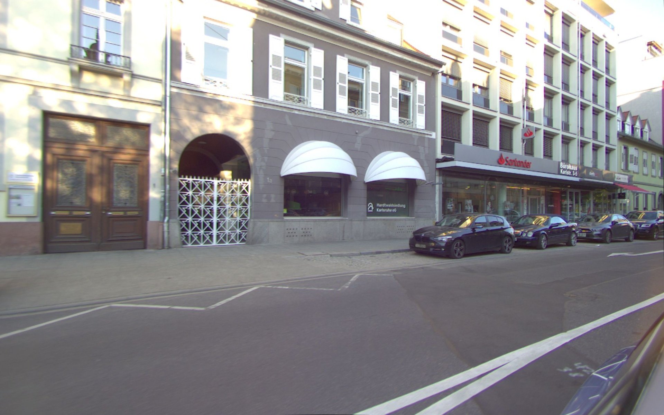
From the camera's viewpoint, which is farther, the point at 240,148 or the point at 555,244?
the point at 555,244

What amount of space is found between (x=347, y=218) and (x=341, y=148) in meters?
2.83

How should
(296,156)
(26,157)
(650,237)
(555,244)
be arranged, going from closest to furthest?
(26,157) → (296,156) → (555,244) → (650,237)

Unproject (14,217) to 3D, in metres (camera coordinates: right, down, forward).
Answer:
(-7.91, 0.32, 8.68)

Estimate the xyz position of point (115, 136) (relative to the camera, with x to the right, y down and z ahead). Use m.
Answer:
(-6.24, -1.91, 10.10)

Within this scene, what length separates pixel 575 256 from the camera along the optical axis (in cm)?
1110

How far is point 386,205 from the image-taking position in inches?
617

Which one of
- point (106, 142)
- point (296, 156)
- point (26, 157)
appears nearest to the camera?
point (26, 157)

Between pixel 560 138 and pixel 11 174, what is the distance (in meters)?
29.5

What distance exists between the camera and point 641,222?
19152mm

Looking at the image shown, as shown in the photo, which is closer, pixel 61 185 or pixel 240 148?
pixel 61 185

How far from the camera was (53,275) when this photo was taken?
22.6 feet

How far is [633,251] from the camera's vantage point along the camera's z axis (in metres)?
12.7

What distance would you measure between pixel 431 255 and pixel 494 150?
9828mm

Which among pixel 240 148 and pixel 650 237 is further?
pixel 650 237

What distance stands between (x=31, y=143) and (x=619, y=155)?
3954 centimetres

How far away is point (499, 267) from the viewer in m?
8.87

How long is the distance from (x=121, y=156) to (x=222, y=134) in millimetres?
3098

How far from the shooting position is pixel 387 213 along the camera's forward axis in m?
15.8

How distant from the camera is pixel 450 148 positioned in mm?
18372

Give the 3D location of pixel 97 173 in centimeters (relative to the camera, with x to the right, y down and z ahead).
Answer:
(-660, -83, 982)

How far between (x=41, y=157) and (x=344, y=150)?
9.41m

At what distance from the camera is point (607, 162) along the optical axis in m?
28.6
